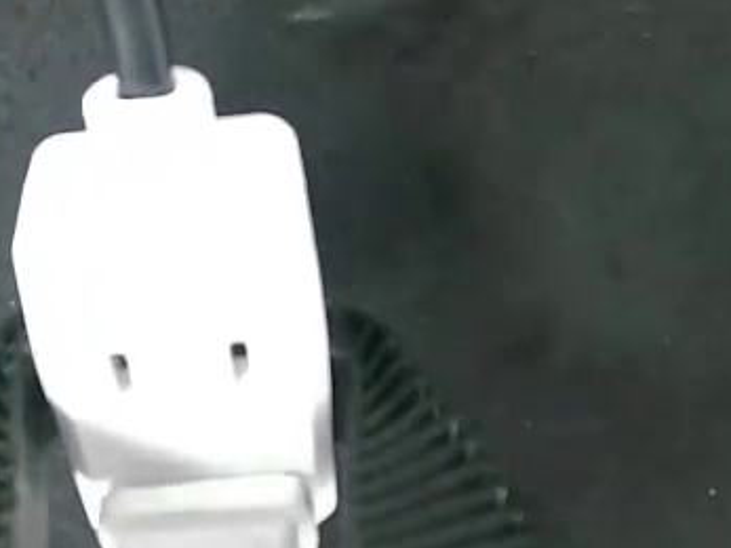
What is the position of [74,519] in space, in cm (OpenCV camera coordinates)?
(-4.7, 4.0, 15.3)

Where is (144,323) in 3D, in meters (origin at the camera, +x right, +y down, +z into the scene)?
(-0.023, 0.005, 0.098)

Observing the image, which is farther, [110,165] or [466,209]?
[466,209]

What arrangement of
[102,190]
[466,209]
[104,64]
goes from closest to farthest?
[102,190] → [104,64] → [466,209]

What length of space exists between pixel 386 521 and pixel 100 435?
33 millimetres

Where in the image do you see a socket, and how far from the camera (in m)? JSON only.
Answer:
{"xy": [171, 249], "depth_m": 0.095}

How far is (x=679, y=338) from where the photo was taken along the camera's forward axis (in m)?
0.158

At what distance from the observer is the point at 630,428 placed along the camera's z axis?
163 millimetres

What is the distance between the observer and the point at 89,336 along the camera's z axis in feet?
0.322

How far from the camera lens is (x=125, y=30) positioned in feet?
0.308

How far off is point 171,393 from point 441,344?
6.1cm

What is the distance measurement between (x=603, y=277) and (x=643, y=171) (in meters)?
0.017

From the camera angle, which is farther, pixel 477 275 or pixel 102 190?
pixel 477 275

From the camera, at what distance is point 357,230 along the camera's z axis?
144 mm

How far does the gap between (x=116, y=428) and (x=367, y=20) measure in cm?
6.4

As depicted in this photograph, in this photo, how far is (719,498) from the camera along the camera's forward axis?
0.556 ft

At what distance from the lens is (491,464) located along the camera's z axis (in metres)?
0.102

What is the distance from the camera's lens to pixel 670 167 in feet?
0.480
